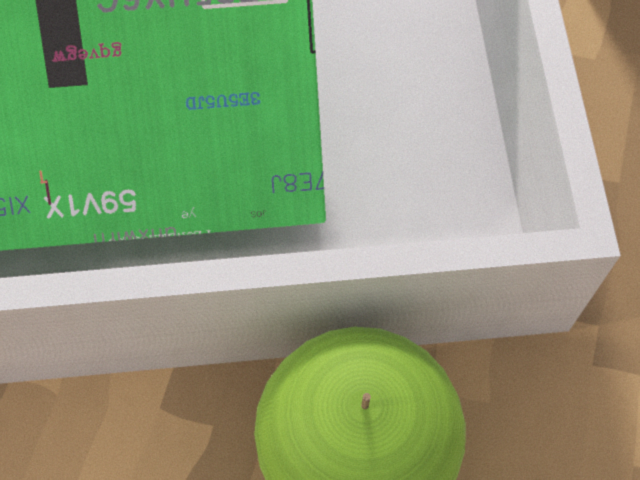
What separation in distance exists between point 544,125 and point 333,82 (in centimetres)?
11.2

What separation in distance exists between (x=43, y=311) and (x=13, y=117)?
0.071 m

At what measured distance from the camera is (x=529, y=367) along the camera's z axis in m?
0.412

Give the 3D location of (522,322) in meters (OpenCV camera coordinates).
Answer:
(0.079, 0.032, 0.403)

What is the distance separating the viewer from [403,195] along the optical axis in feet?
1.444

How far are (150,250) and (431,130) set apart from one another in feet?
0.434

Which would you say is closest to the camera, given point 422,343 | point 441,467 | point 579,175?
point 441,467

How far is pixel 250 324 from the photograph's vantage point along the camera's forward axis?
14.75 inches

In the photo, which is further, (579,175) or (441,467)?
(579,175)

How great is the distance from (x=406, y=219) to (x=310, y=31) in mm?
106

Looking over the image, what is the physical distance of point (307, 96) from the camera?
1.211ft

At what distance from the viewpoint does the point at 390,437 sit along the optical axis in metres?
0.332

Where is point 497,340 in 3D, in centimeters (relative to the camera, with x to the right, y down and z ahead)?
(7.1, 4.0, 41.7)

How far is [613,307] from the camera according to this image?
423 mm

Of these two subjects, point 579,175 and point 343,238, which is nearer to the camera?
point 579,175

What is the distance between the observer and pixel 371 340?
35.2 centimetres

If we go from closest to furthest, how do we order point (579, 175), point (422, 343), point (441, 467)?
point (441, 467) < point (579, 175) < point (422, 343)

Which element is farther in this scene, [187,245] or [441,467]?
[187,245]

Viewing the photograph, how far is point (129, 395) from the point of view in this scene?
0.405m

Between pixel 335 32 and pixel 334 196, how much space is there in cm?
8.4

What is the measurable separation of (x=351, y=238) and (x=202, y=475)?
0.113 m

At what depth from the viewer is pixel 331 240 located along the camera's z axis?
0.431 meters

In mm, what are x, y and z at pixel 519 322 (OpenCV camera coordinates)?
(77, 32, 403)
